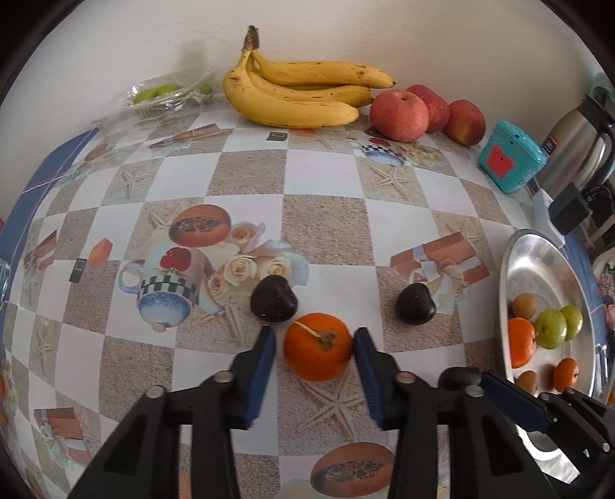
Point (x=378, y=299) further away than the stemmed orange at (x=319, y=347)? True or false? true
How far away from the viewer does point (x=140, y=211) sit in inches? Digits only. 7
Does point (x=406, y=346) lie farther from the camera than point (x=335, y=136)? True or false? false
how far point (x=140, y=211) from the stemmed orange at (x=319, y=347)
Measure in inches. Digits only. 7
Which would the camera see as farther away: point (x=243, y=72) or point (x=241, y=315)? point (x=243, y=72)
